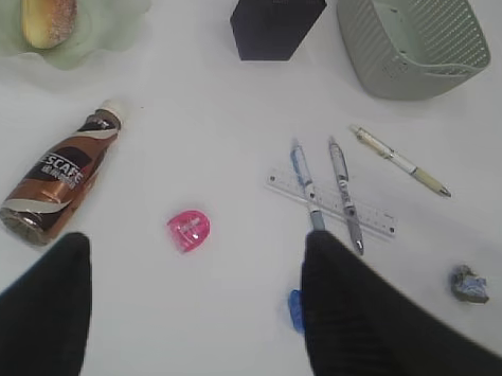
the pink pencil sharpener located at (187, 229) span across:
4cm.
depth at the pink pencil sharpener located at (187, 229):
53cm.
